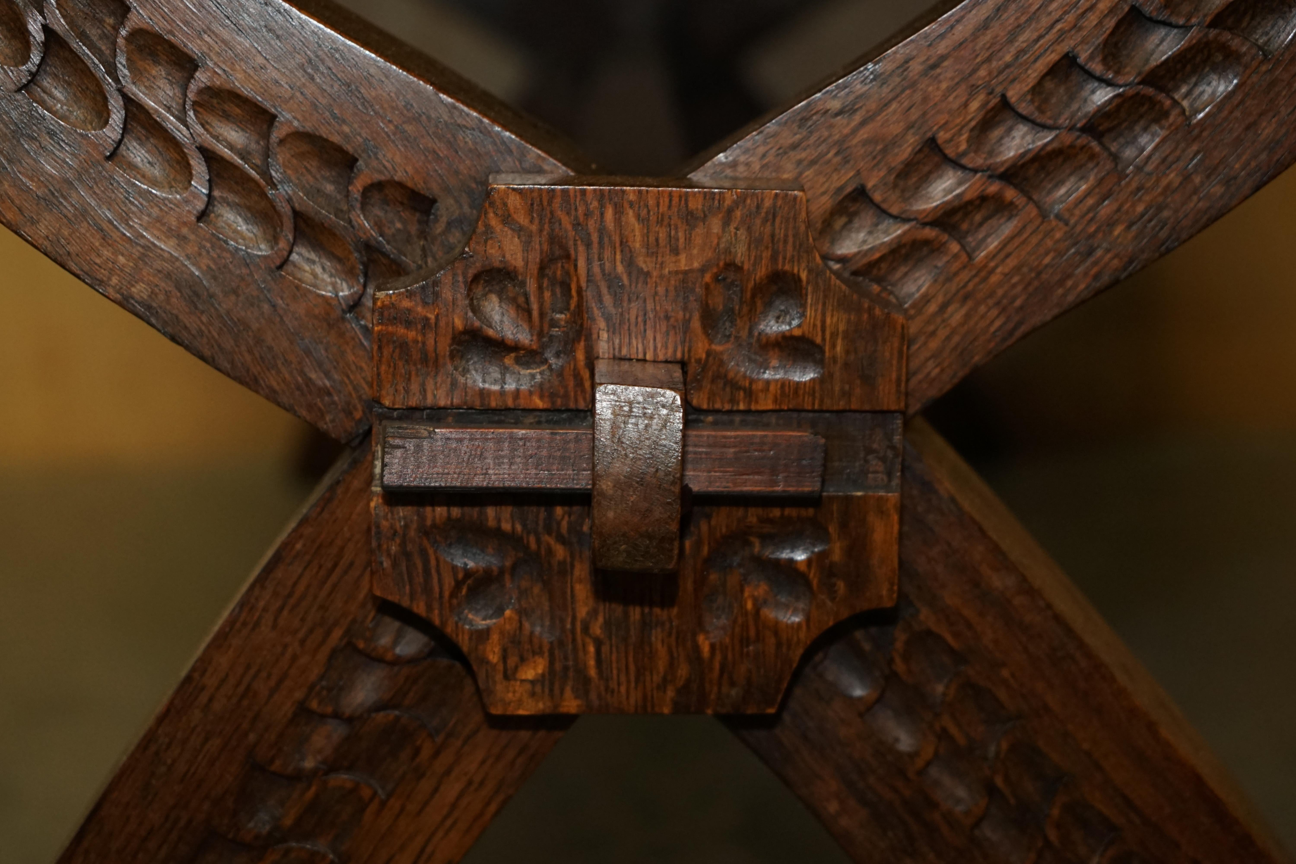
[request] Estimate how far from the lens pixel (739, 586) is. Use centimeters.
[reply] 37.3
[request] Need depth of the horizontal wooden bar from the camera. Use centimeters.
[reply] 35.5
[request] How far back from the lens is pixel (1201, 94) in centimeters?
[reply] 36.9
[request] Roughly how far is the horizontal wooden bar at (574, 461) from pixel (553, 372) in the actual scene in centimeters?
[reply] 2.2
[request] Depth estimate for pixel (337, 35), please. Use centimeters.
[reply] 36.0
